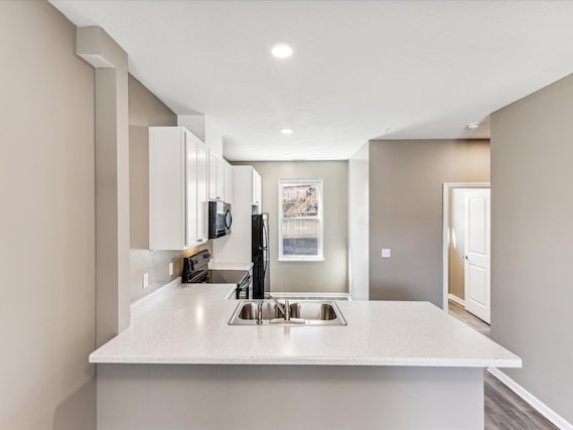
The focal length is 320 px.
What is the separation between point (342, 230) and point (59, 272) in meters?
4.98

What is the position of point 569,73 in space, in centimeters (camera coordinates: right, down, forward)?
(202, -101, 231)

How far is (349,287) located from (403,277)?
151 centimetres

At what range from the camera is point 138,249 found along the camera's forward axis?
230cm

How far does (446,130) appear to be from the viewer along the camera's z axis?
390 cm

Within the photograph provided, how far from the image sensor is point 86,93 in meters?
1.70

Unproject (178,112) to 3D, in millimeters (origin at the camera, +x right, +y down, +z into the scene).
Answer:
(-1026, -977, 3042)

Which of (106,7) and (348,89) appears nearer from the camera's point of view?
(106,7)

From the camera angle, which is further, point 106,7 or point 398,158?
point 398,158

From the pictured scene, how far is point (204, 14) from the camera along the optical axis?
5.12 ft

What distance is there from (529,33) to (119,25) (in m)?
2.18

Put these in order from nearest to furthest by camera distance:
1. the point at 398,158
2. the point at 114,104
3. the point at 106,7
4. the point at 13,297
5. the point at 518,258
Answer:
the point at 13,297 → the point at 106,7 → the point at 114,104 → the point at 518,258 → the point at 398,158

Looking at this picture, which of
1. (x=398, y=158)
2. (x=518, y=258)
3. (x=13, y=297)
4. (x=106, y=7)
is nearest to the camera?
(x=13, y=297)

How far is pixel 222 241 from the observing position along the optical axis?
13.9 feet

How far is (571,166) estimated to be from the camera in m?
2.35

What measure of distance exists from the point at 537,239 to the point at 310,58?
233 centimetres

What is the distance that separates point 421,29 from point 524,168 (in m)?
1.84

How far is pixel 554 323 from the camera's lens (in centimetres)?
247

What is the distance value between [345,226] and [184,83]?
4272 millimetres

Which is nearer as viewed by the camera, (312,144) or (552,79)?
(552,79)

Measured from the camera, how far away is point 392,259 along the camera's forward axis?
4407 mm

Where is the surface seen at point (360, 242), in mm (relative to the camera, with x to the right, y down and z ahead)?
(1146, 425, 5021)

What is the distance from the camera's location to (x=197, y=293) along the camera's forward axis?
9.17ft
